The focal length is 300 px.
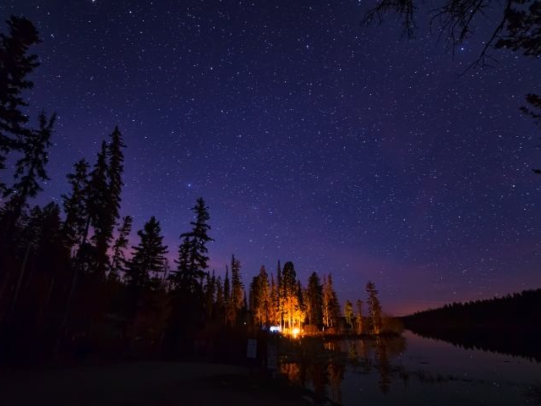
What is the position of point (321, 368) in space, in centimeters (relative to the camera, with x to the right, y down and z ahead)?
(481, 1540, 2773)

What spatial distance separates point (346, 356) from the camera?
118 ft

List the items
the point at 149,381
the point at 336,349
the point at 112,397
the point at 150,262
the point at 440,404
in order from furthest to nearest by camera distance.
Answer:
the point at 336,349 → the point at 150,262 → the point at 440,404 → the point at 149,381 → the point at 112,397

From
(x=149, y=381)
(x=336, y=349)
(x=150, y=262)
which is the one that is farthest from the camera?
(x=336, y=349)

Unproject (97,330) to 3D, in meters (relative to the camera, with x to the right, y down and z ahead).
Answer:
(-20.82, 15.36, 36.89)

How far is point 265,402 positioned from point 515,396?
19.8 metres

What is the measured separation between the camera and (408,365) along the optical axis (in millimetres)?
31238

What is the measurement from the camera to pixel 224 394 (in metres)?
11.3

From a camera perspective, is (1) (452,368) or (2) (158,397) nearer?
(2) (158,397)

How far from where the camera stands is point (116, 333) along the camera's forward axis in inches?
1488

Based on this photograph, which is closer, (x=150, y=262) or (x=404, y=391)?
(x=404, y=391)

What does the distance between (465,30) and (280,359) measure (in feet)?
108

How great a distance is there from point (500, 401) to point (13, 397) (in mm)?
25304

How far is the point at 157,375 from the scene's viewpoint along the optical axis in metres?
15.0

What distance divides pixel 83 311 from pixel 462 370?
141ft

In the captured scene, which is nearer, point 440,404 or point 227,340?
point 440,404

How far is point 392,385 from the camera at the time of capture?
72.4ft

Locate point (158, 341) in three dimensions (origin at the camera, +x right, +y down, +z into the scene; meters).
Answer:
(-10.99, 13.62, 29.90)

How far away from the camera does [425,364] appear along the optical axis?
106 feet

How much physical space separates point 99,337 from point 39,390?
23967 millimetres

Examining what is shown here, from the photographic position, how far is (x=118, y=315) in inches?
1969

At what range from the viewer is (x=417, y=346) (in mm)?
55374

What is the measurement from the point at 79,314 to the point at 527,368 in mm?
51386
